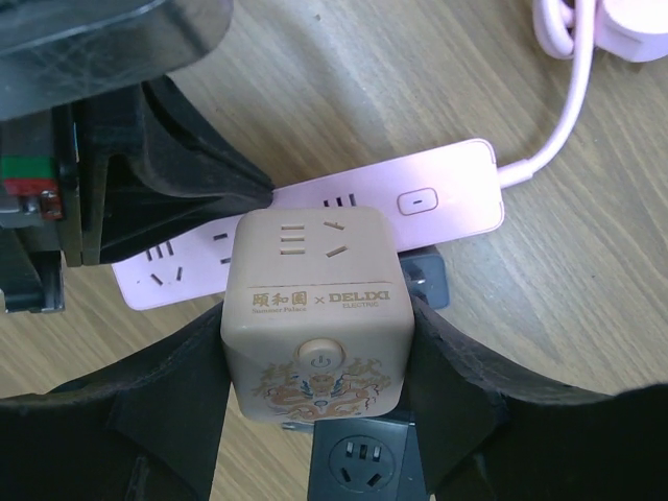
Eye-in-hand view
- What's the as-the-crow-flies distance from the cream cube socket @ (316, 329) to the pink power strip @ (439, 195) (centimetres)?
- approx. 10.6 centimetres
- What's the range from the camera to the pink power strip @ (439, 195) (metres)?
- approx. 0.192 metres
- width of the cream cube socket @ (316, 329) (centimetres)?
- approx. 5.4 centimetres
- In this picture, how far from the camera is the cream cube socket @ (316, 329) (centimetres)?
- approx. 11.4 centimetres
